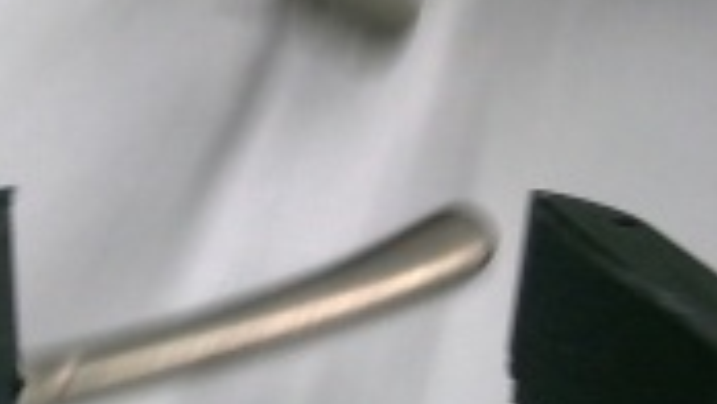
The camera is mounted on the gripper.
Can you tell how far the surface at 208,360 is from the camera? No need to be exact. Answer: 19 centimetres
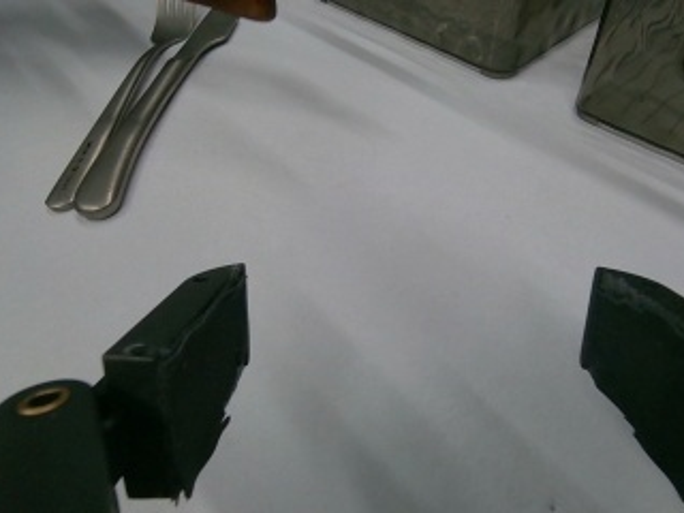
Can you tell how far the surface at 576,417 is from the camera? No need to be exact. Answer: 12 centimetres
